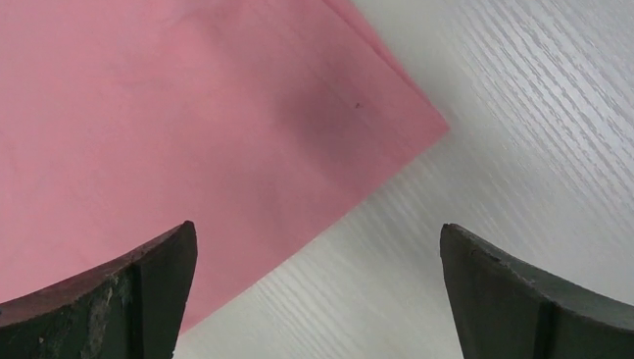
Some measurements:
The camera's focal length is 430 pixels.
From the camera's point of view, which is nearer: the surface at [186, 25] or the surface at [495, 76]? Answer: The surface at [495, 76] is nearer.
Is the surface at [621, 64] farther from the camera than the surface at [301, 230]? (Y/N) Answer: N
How far back from the lens is the surface at [331, 177]? Use mm. Answer: The camera is 186 mm from the surface at [331, 177].
Please give distance of the surface at [301, 230] from the surface at [495, 76]. Use mm. Answer: I get 105 mm.
Give me the range from the camera to the surface at [69, 6]. Use mm. Answer: Somewhere near 204 mm.
What's the camera depth reading for the surface at [233, 194]? Use mm. Answer: Around 202 mm.
What's the straight distance from the surface at [69, 6] over to the surface at [331, 177]? Use mm. Answer: 151 mm or so.
Straight-line distance, the surface at [233, 194] to the surface at [621, 64]? Use mm. Answer: About 165 mm apart.
